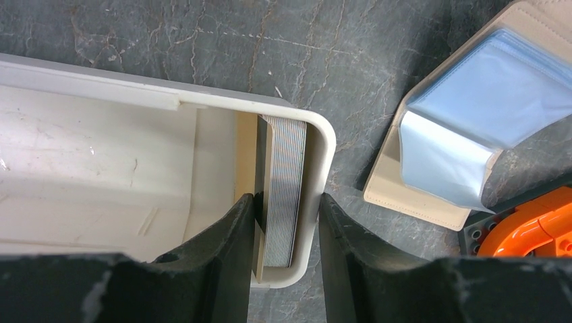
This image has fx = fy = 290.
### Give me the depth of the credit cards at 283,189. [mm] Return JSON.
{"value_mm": 127}

